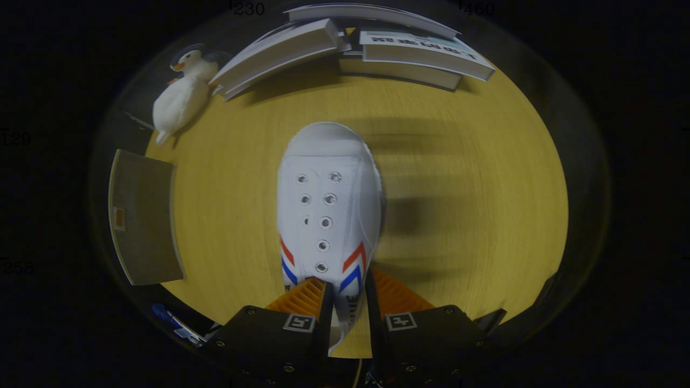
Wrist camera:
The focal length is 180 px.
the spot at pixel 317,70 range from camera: 7.7 inches
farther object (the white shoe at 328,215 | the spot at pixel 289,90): The spot at pixel 289,90
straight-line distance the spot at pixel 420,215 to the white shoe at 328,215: 3.7 inches
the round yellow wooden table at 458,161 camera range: 6.3 inches
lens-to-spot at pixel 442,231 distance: 6.3 inches
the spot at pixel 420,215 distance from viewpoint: 6.5 inches
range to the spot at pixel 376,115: 7.0 inches
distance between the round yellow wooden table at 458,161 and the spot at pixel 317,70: 9.8 inches
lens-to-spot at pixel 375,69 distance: 6.7 inches
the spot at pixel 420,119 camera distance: 6.7 inches
